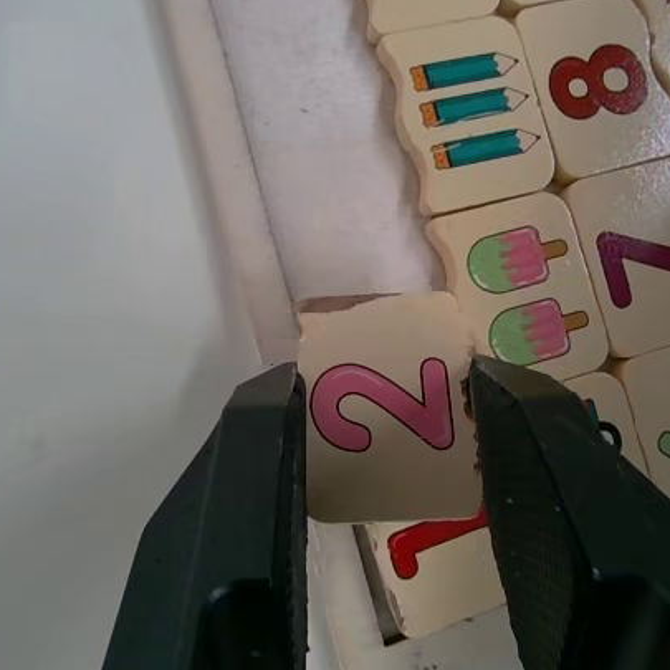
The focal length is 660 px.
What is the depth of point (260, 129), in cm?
12.2
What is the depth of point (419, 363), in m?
0.10
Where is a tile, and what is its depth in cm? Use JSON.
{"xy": [607, 110], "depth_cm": 12.8}
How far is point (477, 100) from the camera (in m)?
0.12
